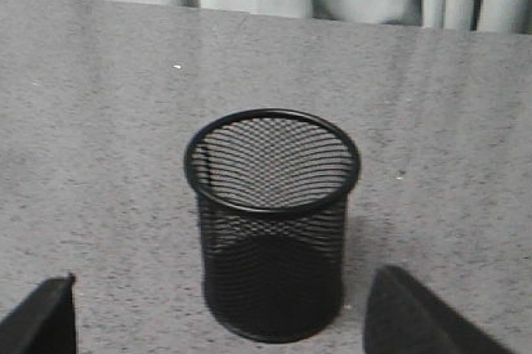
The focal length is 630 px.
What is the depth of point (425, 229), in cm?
41.0
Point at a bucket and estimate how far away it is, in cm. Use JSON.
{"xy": [273, 225], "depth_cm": 29.7}
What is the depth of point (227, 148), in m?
0.355
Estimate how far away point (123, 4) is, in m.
0.730
